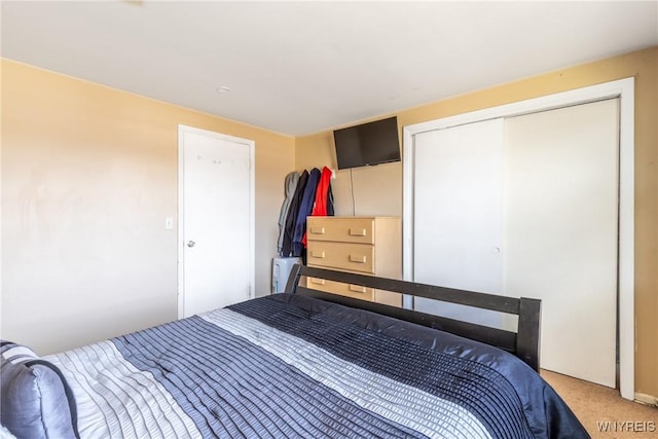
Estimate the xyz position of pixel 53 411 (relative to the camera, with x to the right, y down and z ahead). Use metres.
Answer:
(-0.61, 0.43, 0.66)

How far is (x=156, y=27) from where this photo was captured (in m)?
1.61

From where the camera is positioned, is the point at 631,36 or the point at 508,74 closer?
the point at 631,36

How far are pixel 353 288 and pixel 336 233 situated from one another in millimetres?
539

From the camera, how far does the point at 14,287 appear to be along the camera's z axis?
196 cm

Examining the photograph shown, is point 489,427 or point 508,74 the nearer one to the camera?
point 489,427

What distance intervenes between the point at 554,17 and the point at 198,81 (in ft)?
7.53

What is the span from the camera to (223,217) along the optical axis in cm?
312

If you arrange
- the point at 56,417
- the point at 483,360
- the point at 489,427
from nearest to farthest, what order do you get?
1. the point at 56,417
2. the point at 489,427
3. the point at 483,360

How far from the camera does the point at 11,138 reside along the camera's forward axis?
195 centimetres

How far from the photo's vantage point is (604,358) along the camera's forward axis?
2.01 meters

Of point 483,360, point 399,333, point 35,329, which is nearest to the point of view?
point 483,360

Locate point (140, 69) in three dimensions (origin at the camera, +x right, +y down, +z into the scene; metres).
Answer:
(-1.32, -1.05, 2.06)

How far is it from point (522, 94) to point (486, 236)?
1.13 metres

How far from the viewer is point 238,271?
10.7 ft

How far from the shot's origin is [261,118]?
312 cm

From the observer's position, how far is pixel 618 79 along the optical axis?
190 centimetres

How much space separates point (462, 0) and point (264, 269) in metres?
3.05

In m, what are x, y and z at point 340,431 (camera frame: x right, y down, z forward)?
(0.03, 0.55, 0.77)

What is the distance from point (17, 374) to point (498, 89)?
298 cm

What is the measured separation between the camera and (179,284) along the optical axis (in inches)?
109

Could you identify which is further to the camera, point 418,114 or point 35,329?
point 418,114

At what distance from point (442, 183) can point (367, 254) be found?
0.93 metres
